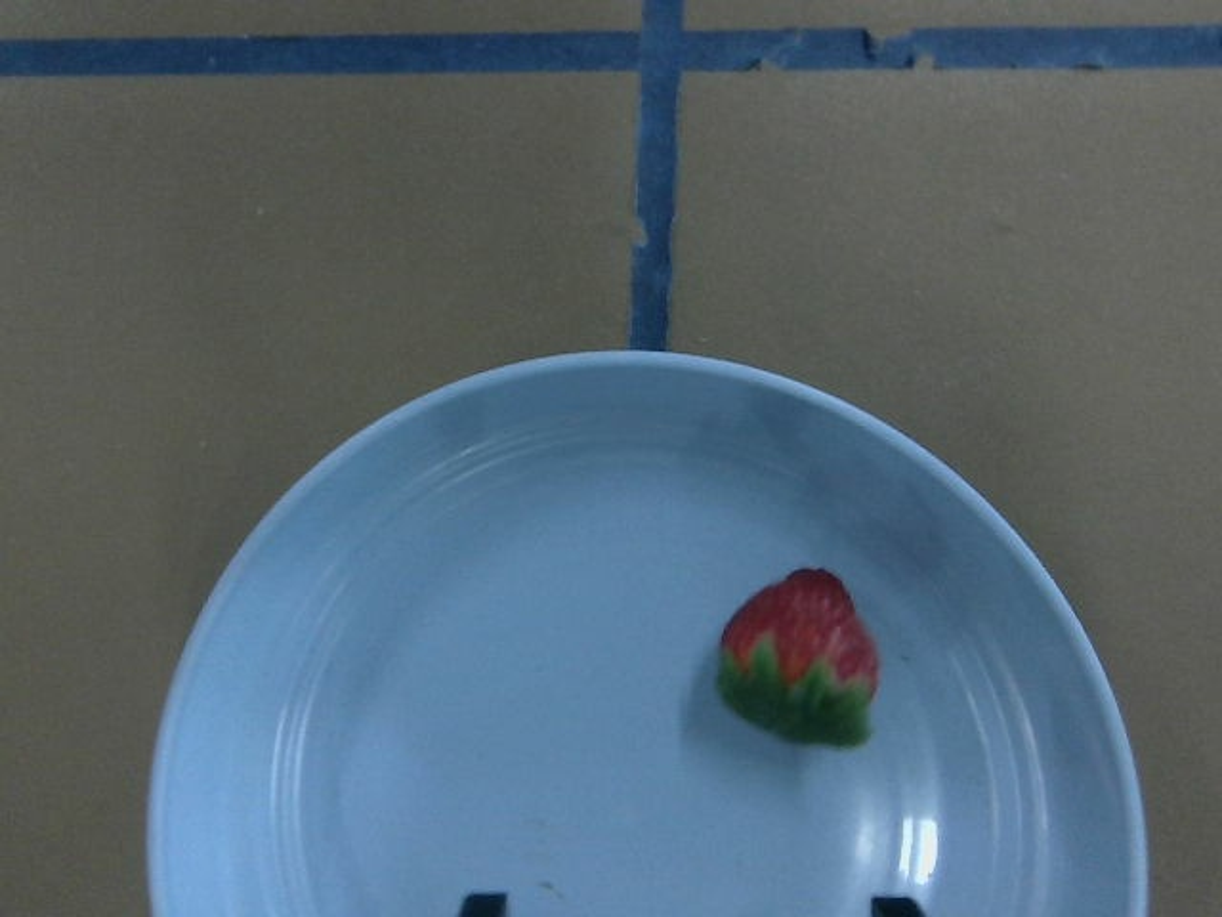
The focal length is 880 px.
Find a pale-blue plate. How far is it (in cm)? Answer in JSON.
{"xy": [380, 725], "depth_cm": 20.4}
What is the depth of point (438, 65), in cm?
21.4
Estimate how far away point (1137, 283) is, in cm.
19.5
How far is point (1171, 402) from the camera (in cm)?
19.4
